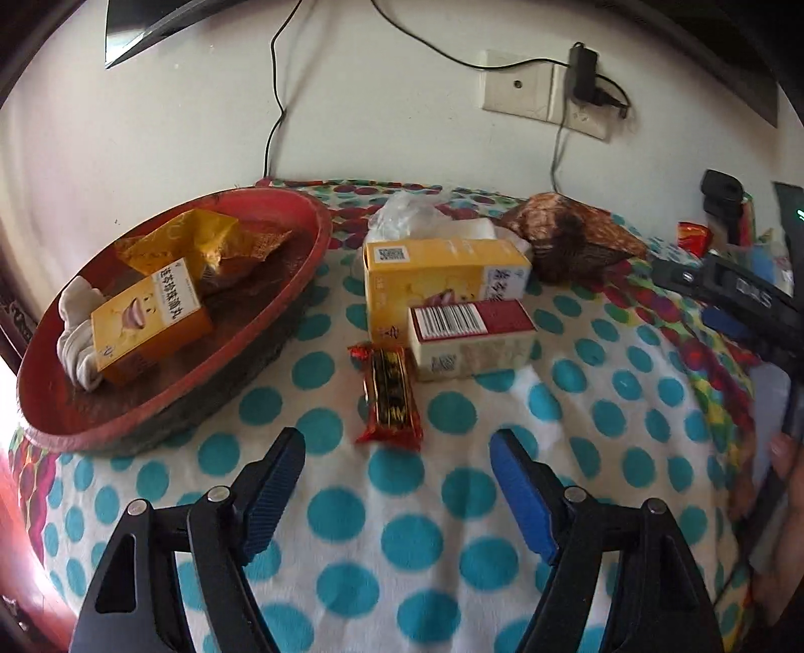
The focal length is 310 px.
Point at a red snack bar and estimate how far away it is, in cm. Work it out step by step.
Location: (391, 395)
Endpoints: (381, 347), (390, 443)
Apparent span = √((390 − 381)² + (443 − 347)²) = 96 px
Real span ≈ 4.6 cm
Depth = focal length × real span / apparent span = 310 × 4.6 / 96 = 14.9 cm
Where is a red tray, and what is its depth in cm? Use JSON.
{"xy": [297, 297], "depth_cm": 15.2}
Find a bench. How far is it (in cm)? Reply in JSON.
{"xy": [577, 442], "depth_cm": 13.2}
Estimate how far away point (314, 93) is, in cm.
28.6
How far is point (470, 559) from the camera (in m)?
0.10
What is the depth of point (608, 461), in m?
0.12
